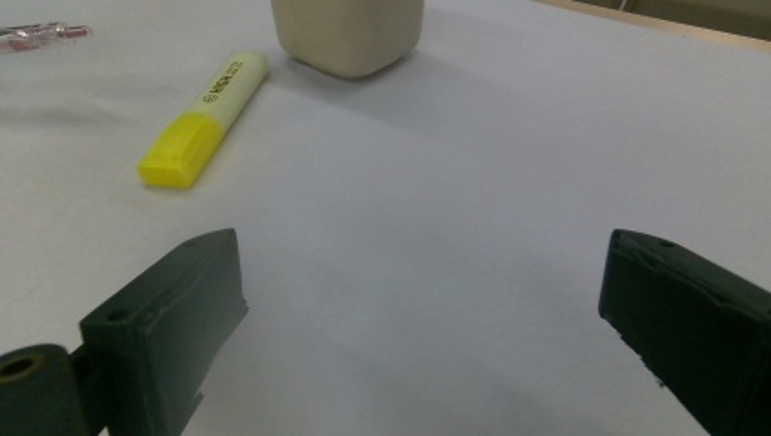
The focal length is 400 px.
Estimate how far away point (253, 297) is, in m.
0.143
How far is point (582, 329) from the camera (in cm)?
13.7
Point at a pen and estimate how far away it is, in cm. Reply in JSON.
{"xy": [22, 39], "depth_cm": 28.6}
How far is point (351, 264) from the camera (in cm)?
15.4
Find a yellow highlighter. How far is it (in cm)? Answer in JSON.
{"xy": [171, 164], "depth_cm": 17.3}
